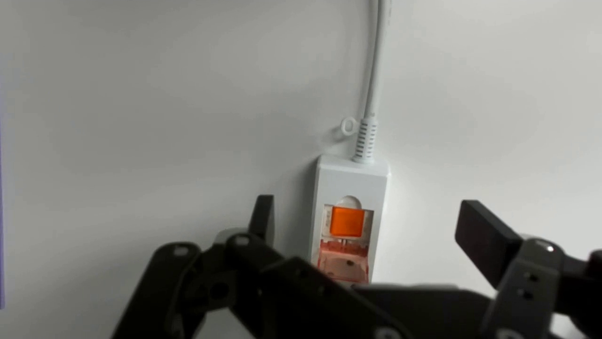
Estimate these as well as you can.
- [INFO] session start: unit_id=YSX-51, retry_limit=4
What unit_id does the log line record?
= YSX-51
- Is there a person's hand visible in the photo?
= No, there is no hand.
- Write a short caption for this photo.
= A robot gripper reaches toward a white corded device with an orange part.
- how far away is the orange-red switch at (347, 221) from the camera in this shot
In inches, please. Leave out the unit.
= 9.3
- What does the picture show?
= It shows a black gripper over a white surface, near a white box-shaped device with a cord and an orange-red section.
